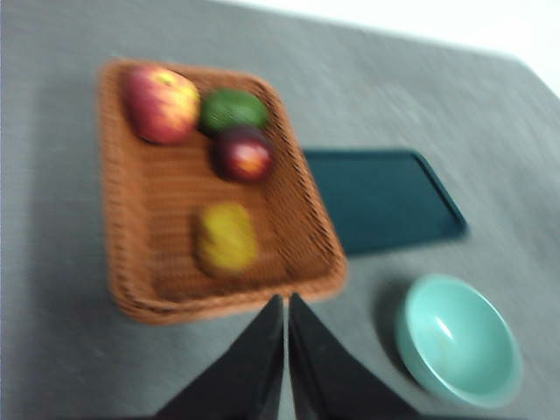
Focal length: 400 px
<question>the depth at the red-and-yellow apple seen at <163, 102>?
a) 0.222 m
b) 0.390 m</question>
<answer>b</answer>
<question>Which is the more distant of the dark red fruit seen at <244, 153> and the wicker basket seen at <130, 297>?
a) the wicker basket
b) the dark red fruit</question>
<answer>b</answer>
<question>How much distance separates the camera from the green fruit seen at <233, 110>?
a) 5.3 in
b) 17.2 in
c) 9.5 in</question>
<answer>b</answer>
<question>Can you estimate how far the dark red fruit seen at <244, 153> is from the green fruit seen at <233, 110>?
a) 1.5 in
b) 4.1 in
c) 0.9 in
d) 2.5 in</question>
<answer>d</answer>
